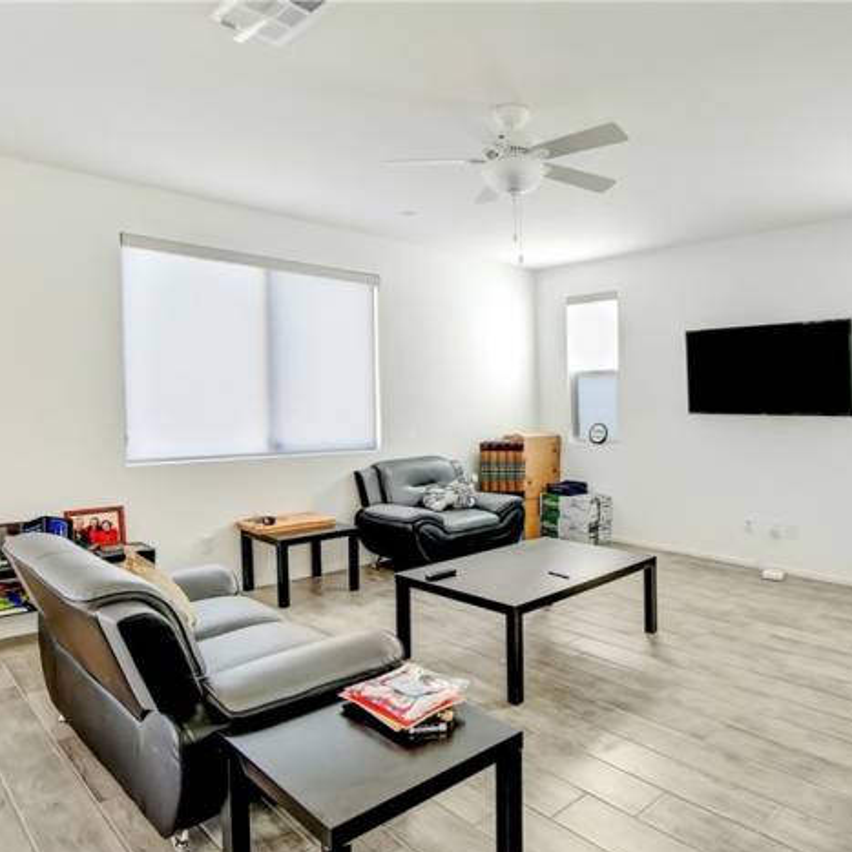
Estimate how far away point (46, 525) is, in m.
4.004
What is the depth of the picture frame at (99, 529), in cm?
428.9
